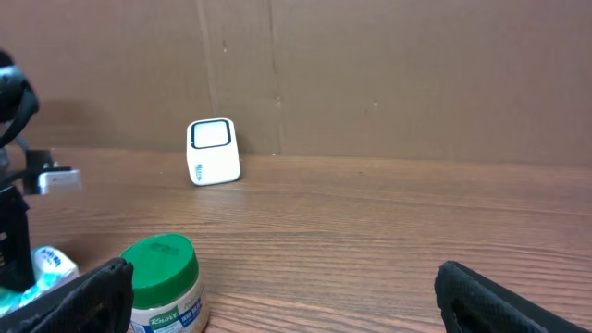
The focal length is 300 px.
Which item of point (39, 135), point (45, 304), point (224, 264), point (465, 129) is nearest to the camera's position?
point (45, 304)

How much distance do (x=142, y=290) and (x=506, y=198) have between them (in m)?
0.503

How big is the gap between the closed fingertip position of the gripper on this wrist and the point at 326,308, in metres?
0.234

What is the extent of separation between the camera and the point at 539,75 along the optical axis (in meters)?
0.501

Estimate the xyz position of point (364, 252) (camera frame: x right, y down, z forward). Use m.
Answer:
(0.088, 0.108, 0.369)

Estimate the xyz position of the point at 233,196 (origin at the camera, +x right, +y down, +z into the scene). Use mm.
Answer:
(-101, 53, 506)

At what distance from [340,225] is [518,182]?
328mm

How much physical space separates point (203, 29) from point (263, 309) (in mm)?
523

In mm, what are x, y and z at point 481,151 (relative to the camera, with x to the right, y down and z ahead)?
(361, -27, 572)

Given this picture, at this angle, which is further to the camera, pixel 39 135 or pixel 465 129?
pixel 39 135

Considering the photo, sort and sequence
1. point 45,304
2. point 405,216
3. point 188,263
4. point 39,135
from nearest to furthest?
point 45,304
point 188,263
point 405,216
point 39,135

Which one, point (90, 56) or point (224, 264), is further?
point (90, 56)

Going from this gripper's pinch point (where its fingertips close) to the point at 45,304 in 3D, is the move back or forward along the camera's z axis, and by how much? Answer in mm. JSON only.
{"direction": "back", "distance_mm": 30}

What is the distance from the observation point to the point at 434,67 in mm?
530

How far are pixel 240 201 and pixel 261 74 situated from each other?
0.870 feet

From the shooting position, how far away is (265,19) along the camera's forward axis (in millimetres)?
556

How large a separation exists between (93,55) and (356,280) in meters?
0.722

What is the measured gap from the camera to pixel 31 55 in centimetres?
70.1

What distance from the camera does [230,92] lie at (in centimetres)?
63.1

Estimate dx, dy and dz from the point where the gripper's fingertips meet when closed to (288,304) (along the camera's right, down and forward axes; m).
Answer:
(-0.005, 0.108, 0.211)

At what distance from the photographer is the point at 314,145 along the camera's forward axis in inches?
25.23

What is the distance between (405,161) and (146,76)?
22.94 inches

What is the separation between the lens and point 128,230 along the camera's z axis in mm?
433

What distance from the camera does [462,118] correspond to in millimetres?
555

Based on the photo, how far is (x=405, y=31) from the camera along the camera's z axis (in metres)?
0.516

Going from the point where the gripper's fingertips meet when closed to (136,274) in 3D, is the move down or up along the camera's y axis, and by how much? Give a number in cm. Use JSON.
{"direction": "down", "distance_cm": 5.3}
